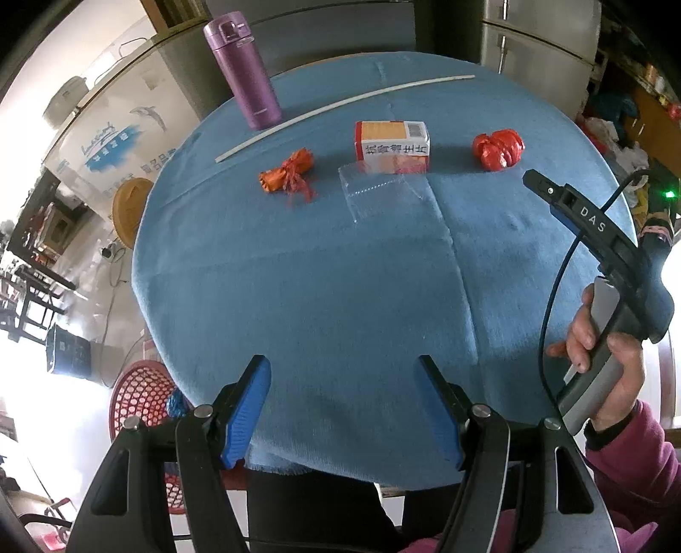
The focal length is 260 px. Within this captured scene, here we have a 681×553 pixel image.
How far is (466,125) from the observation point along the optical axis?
305 millimetres

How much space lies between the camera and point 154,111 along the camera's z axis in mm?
634

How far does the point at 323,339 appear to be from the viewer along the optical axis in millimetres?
223

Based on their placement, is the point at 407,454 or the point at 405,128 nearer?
the point at 407,454

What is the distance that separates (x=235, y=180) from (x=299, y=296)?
21.2 cm

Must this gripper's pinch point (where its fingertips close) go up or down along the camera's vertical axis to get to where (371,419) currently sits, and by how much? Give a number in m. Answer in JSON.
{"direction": "down", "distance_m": 0.067}

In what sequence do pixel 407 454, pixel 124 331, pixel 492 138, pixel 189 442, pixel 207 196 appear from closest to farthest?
pixel 189 442, pixel 407 454, pixel 492 138, pixel 207 196, pixel 124 331

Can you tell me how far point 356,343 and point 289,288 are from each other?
0.084 metres

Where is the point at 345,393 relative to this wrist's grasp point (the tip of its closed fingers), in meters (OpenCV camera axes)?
(0.004, 0.048, 0.072)

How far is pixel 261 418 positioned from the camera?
204 millimetres

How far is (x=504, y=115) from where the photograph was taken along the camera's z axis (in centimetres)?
31.0

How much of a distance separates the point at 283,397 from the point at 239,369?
0.051 metres

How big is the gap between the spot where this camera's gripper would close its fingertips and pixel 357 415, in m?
0.093

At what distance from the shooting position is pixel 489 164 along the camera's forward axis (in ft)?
0.818

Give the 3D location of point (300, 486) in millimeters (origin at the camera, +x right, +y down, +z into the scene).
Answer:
(-48, 231, 246)

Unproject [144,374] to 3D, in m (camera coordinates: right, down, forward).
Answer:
(-0.312, 0.130, 0.315)

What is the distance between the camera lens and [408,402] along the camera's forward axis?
0.192 m

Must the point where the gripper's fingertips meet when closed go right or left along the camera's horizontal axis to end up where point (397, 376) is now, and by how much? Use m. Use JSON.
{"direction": "right", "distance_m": 0.047}

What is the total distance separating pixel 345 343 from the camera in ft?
0.718

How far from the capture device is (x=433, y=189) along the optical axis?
10.40 inches

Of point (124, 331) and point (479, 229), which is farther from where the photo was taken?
point (124, 331)

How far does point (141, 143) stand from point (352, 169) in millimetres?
1113

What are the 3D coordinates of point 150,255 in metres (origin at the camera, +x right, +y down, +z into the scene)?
(-0.273, -0.053, 0.300)

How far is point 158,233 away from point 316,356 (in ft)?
0.994

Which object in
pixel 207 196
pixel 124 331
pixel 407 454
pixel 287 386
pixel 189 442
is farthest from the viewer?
pixel 124 331

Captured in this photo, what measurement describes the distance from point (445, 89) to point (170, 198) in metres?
0.532

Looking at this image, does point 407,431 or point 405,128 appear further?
point 405,128
